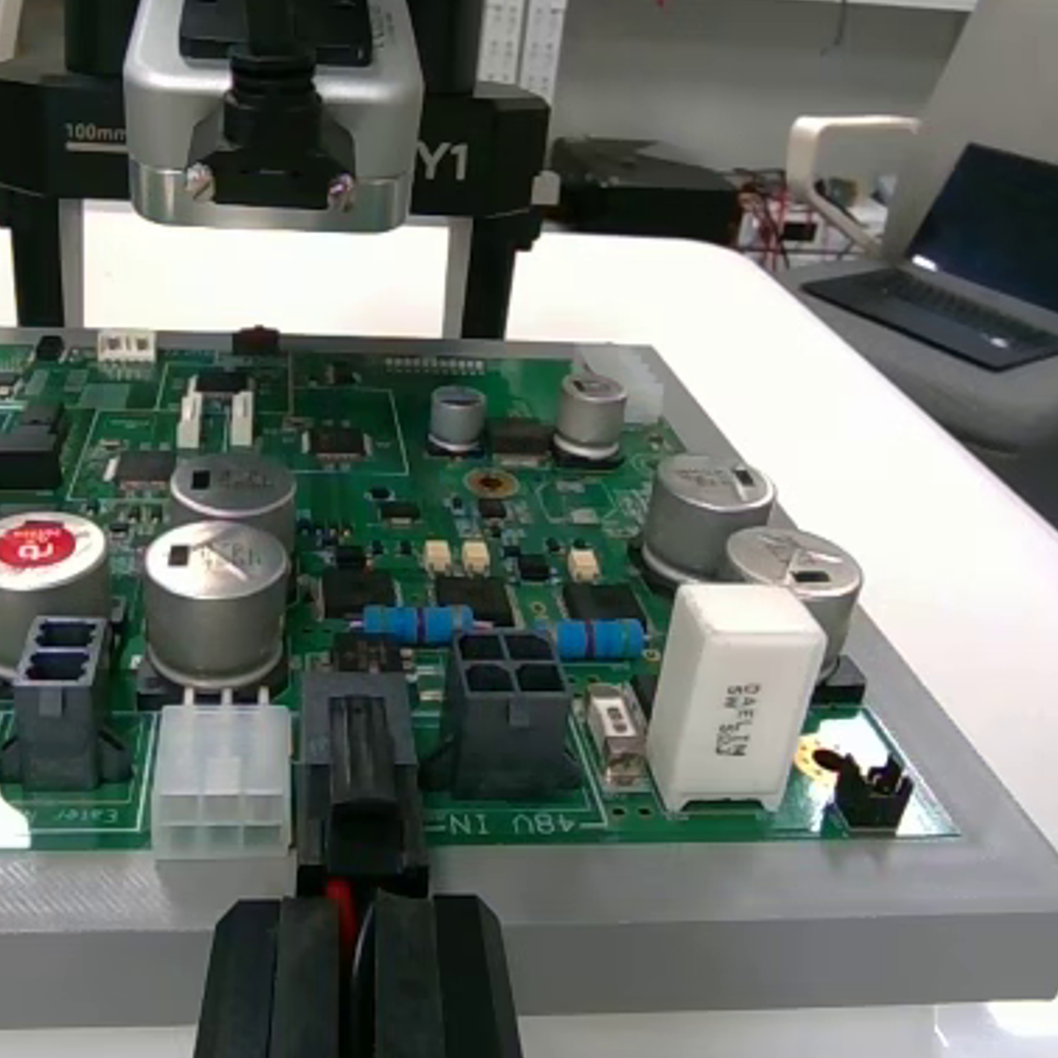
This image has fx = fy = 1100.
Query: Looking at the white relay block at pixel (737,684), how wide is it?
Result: 1.5 cm
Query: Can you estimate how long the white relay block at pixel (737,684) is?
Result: 2.4 cm
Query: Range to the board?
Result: 22.2 cm
